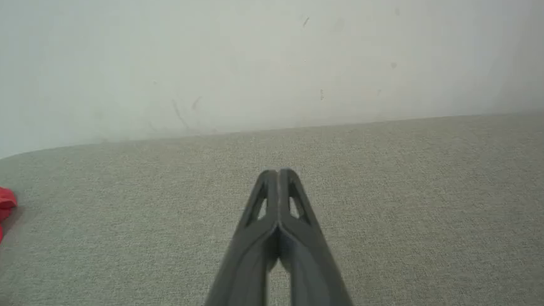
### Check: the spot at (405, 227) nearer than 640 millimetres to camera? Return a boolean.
True

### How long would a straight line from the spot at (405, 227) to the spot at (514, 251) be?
85 millimetres.

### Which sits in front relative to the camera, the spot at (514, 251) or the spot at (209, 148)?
The spot at (514, 251).

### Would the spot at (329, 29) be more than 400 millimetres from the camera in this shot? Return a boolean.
True

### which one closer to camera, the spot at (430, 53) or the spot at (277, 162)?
The spot at (277, 162).

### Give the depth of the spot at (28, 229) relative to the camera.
317 millimetres.

